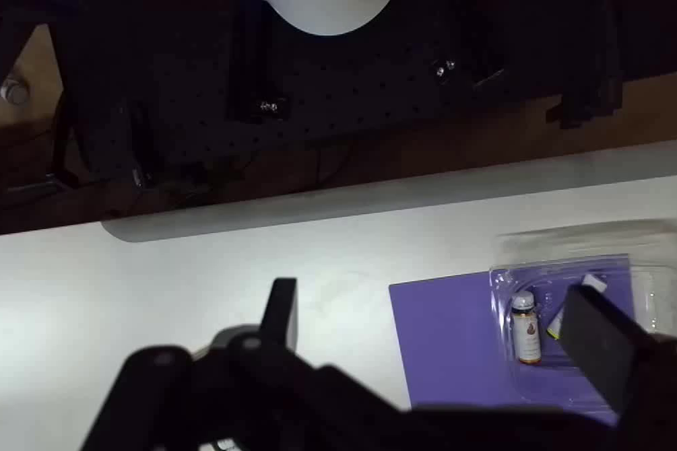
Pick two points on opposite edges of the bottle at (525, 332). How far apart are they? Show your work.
Actual size ≈ 8.6 cm
Opposite edges: (523, 291), (527, 363)
Apparent size = √((527 − 523)² + (363 − 291)²) = 72 px
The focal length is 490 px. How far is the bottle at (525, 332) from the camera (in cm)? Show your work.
Depth = focal length × actual size ÷ apparent size = 490 × 8.6 ÷ 72 = 58.5 cm
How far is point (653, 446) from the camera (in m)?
0.08
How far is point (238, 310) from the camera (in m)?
0.65
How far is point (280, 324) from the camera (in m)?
0.13
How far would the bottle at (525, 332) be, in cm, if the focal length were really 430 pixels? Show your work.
Depth = focal length × actual size ÷ apparent size = 430 × 8.6 ÷ 72 = 51.4 cm
